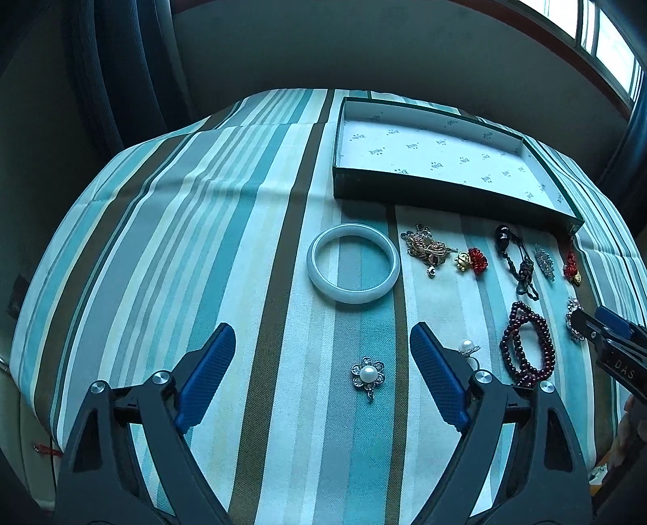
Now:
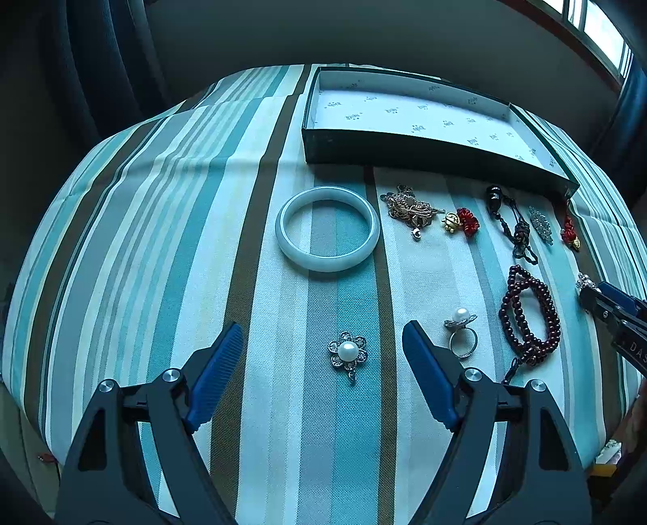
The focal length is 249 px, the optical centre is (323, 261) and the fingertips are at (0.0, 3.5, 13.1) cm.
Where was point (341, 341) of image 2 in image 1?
[362, 365]
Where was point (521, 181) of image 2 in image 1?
[529, 219]
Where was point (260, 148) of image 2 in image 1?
[289, 177]
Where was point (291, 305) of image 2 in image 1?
[320, 331]
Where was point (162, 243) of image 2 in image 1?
[195, 263]
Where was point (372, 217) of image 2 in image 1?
[393, 256]
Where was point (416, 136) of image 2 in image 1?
[435, 179]
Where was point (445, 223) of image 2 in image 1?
[457, 262]
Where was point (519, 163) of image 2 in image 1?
[528, 204]
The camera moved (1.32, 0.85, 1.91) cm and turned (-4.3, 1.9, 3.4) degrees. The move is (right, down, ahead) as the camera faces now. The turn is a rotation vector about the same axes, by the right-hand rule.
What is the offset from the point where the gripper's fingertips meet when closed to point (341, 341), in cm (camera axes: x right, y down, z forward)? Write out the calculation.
In image 1: (362, 365)
Lens distortion: too large to triangulate
Depth ≈ 12.8 cm
Right of the camera = (x − centre x) × depth / focal length = (341 − 323) × 12.8 / 249 = 0.9 cm
Down from the camera = (y − centre y) × depth / focal length = (341 − 261) × 12.8 / 249 = 4.1 cm
From the fingertips = (right, down, depth) − fingertips = (0.9, 4.1, 12.8) − (0.0, 3.5, 13.1) = (0.9, 0.6, -0.3) cm
Between the fingers? yes
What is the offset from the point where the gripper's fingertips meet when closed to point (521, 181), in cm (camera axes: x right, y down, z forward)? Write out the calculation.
In image 1: (529, 219)
Lens distortion: too large to triangulate
Depth ≈ 18.7 cm
Right of the camera ≈ 20.6 cm
Down from the camera ≈ -8.4 cm
From the fingertips = (right, down, depth) − fingertips = (20.6, -8.4, 18.7) − (0.0, 3.5, 13.1) = (20.6, -11.9, 5.6) cm
Between the fingers? no
